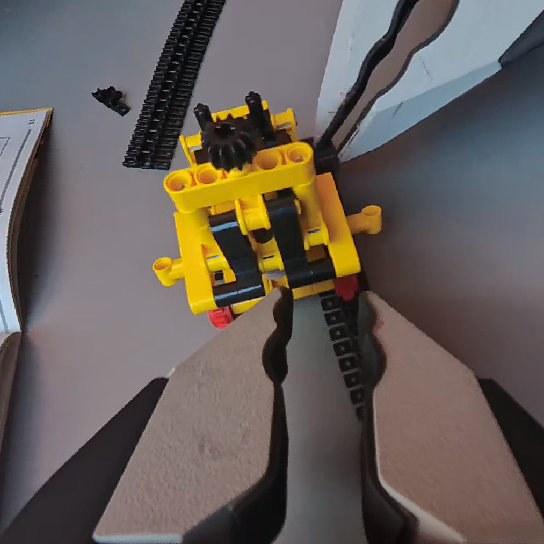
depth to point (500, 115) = 0.21 meters
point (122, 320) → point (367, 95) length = 0.16 meters
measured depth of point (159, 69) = 0.25 meters
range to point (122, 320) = 0.18 meters
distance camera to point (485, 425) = 0.07 meters
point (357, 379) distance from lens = 0.16 meters
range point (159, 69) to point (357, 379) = 0.19 meters
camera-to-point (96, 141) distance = 0.23 meters
